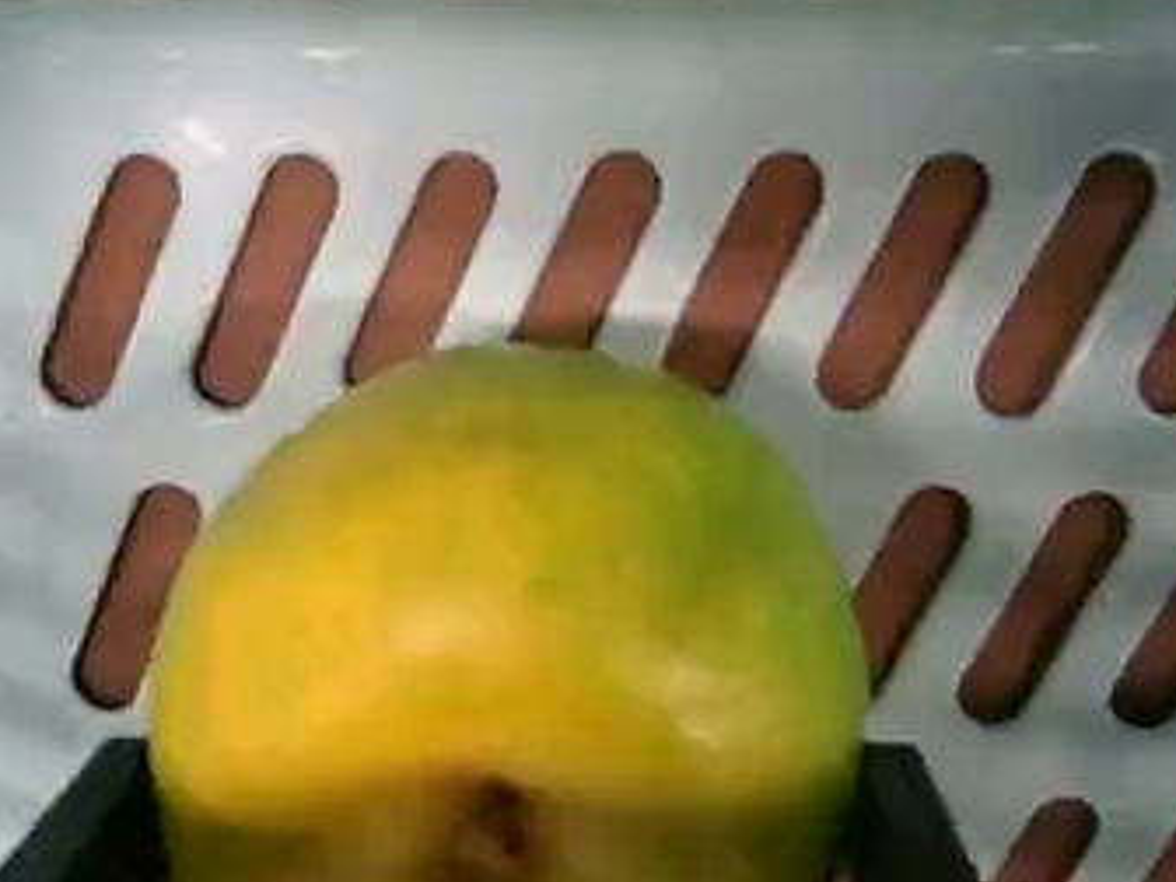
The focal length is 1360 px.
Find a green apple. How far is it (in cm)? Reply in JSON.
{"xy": [509, 712], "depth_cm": 12.0}
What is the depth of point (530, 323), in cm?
18.7
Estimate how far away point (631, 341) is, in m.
0.187
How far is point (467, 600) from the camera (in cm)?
12.2
